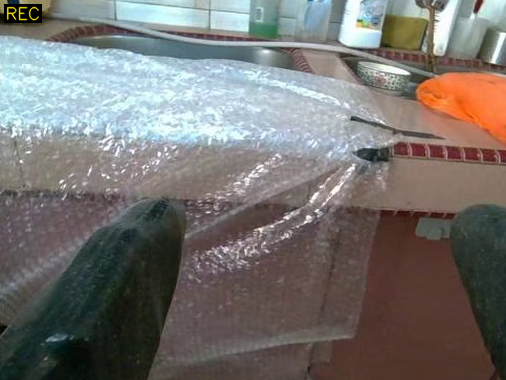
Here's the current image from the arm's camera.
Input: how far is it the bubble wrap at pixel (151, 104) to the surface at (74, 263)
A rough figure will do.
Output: 345 millimetres.
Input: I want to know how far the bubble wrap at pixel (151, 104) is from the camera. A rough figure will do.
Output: 397 millimetres.
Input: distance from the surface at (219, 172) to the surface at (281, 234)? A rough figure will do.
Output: 99 millimetres.
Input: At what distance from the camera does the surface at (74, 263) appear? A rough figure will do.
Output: 71 millimetres.
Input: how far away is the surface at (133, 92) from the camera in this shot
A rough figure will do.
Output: 412 millimetres.
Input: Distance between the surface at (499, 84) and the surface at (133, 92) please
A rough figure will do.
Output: 430 millimetres.
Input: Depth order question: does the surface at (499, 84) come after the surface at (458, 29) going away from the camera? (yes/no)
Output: No.
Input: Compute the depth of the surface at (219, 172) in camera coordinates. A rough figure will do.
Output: 394 millimetres.
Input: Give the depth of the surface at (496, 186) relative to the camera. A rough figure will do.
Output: 429 millimetres.
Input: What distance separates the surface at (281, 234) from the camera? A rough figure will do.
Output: 440 millimetres.
